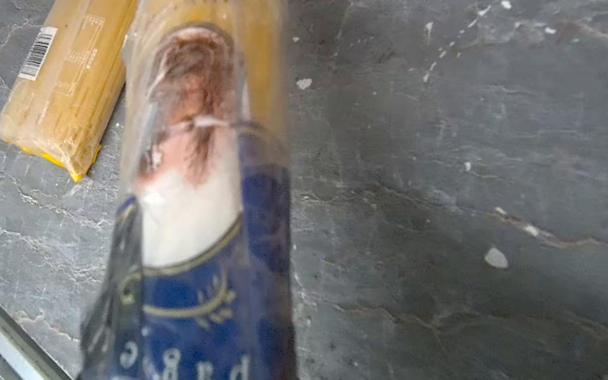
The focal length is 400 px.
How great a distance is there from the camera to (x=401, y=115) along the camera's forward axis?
0.215 metres

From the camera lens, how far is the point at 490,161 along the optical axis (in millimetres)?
205

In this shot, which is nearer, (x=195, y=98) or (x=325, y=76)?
(x=195, y=98)

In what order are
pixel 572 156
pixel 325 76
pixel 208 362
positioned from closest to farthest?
pixel 208 362 < pixel 572 156 < pixel 325 76

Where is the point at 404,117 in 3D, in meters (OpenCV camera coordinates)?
(0.045, -0.034, 0.214)

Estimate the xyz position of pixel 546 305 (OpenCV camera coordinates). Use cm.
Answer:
(8.7, 3.9, 19.2)

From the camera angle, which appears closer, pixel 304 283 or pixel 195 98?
pixel 195 98

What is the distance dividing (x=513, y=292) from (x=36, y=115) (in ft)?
0.860

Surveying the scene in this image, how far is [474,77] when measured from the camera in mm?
214

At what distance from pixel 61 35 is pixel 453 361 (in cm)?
27.2

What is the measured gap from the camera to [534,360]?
0.188 metres

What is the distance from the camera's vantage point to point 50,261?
0.229m

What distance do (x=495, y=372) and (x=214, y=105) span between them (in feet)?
0.536

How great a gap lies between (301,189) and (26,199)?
0.620 ft

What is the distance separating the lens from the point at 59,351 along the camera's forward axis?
21.6 centimetres

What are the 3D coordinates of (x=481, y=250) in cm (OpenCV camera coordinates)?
(6.9, 2.2, 19.8)

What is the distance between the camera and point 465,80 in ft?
0.702

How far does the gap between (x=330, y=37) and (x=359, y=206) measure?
89 mm

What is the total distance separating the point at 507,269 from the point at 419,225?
0.033m

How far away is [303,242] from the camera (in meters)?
0.209

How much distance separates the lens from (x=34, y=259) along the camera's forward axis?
0.231 meters

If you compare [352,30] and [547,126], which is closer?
[547,126]

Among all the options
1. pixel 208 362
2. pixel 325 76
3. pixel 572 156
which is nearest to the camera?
pixel 208 362
